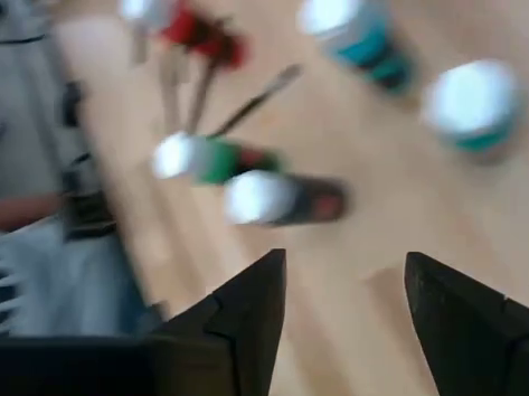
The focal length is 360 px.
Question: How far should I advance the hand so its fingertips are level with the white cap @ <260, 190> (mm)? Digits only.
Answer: 80

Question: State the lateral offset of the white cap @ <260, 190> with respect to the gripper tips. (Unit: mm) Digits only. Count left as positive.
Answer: +38

